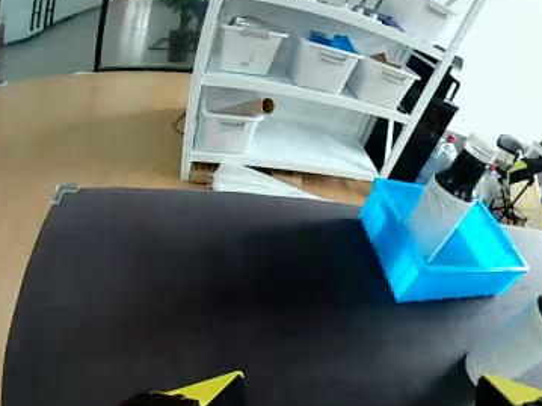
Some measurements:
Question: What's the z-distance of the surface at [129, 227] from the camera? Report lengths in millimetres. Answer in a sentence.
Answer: The distance between the lens and the surface at [129, 227] is 361 millimetres.

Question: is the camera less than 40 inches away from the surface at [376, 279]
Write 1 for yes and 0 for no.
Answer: 1

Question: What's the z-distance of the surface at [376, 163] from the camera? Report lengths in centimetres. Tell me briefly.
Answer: The surface at [376, 163] sits 191 centimetres from the camera.

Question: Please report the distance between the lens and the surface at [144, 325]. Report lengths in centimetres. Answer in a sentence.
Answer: From where the picture was taken, the surface at [144, 325] is about 27 centimetres away.

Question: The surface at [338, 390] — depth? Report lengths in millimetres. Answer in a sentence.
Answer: The estimated depth of the surface at [338, 390] from the camera is 254 millimetres.

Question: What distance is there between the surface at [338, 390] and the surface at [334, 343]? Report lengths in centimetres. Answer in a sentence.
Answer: distance from the surface at [338, 390] to the surface at [334, 343] is roughly 5 centimetres

